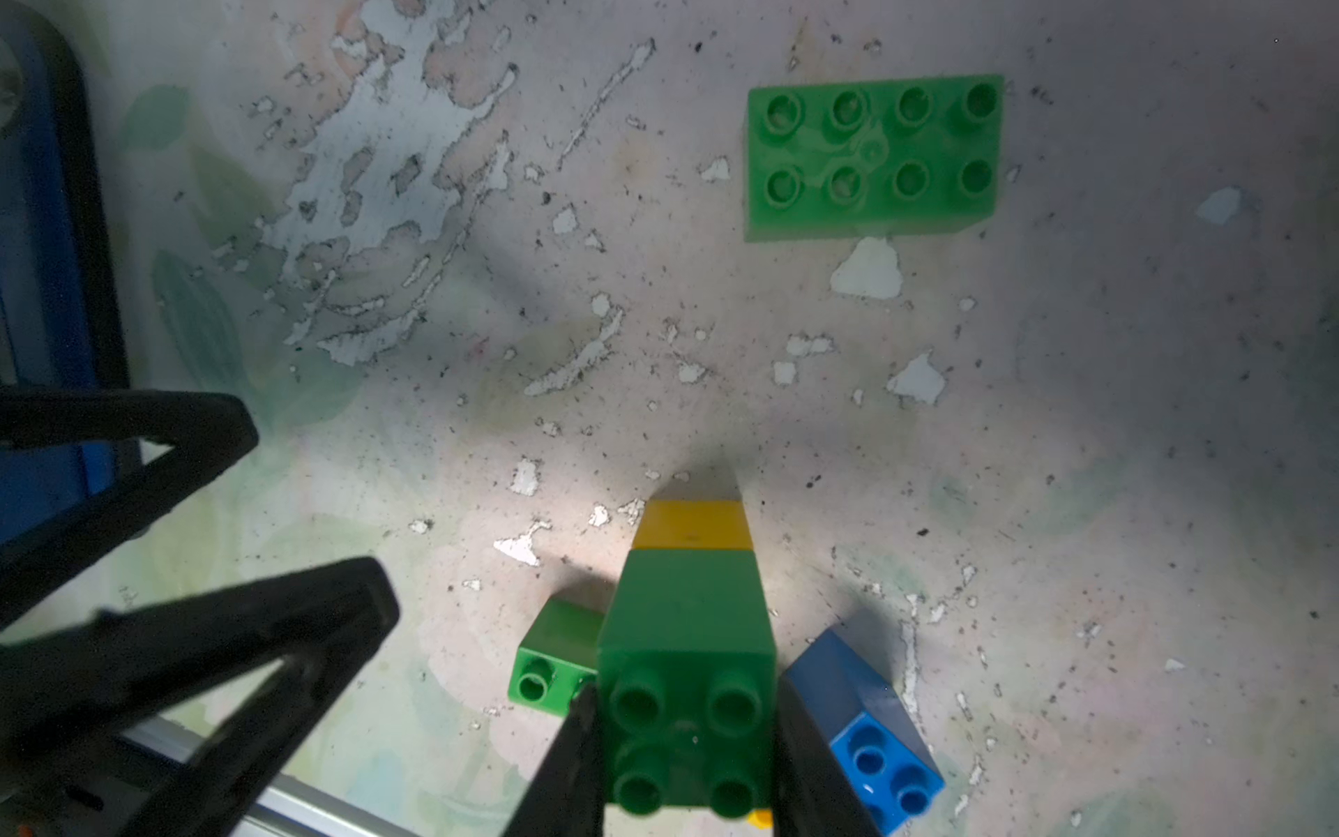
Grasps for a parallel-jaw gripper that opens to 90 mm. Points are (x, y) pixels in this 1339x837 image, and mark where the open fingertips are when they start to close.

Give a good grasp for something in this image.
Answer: [[854, 280], [856, 66]]

